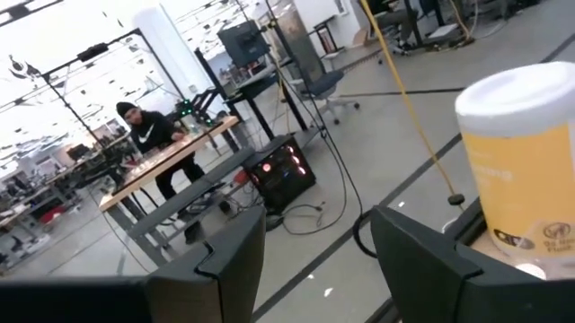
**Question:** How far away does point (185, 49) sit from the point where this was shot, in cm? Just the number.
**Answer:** 427.8

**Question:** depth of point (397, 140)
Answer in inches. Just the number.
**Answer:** 99.3

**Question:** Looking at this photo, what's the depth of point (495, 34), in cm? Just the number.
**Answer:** 342.6

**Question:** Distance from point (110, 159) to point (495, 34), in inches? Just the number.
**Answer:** 171.9

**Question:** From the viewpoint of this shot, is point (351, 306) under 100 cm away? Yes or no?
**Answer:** no

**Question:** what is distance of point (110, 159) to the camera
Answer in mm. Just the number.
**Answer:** 2466

